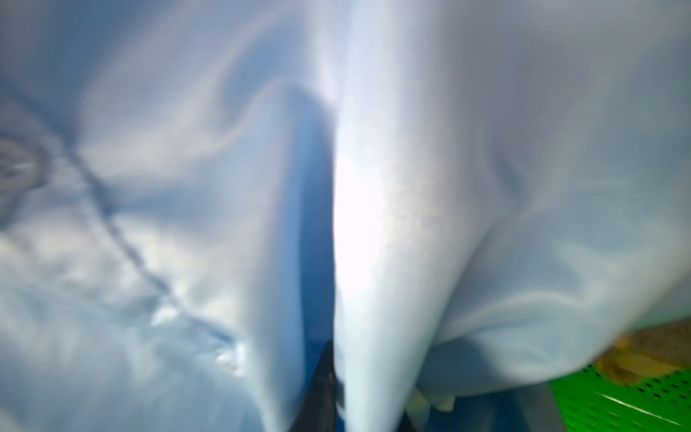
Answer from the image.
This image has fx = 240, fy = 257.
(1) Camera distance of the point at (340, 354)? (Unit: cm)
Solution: 7.5
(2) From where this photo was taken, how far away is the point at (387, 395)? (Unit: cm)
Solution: 6.6
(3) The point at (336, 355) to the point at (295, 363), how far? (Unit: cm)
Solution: 3.4
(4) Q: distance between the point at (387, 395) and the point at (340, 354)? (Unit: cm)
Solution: 1.7
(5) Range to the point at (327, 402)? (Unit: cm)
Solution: 6.7
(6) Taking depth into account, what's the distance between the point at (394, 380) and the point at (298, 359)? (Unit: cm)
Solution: 4.5
